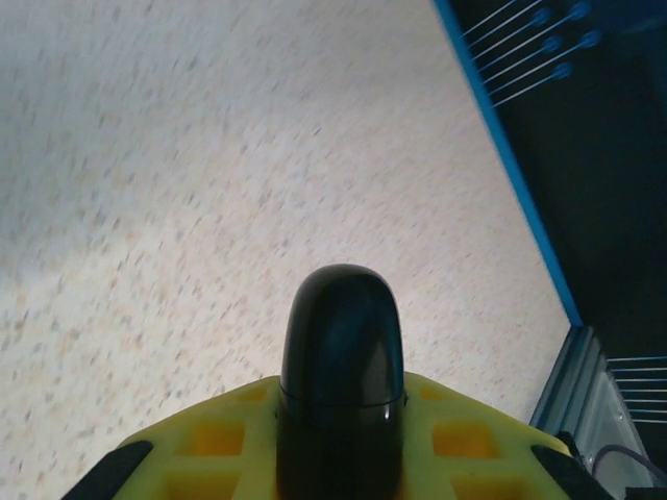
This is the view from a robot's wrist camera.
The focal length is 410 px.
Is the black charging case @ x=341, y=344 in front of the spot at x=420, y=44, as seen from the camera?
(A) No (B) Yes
(B) Yes
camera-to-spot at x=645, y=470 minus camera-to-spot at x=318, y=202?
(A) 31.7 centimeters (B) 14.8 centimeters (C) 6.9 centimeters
(A) 31.7 centimeters
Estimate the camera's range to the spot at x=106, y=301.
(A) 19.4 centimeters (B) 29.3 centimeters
(A) 19.4 centimeters
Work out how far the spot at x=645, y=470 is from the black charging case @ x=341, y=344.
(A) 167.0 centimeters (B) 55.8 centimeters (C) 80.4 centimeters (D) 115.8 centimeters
(C) 80.4 centimeters
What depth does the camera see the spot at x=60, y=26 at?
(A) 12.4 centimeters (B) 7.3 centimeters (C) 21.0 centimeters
(C) 21.0 centimeters
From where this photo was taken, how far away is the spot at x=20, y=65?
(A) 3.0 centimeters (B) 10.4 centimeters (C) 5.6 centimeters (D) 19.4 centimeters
(D) 19.4 centimeters
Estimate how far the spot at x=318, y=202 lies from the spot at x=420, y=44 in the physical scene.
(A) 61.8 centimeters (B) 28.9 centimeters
(B) 28.9 centimeters
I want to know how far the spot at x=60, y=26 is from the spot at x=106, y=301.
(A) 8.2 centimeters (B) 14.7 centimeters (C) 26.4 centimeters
(B) 14.7 centimeters
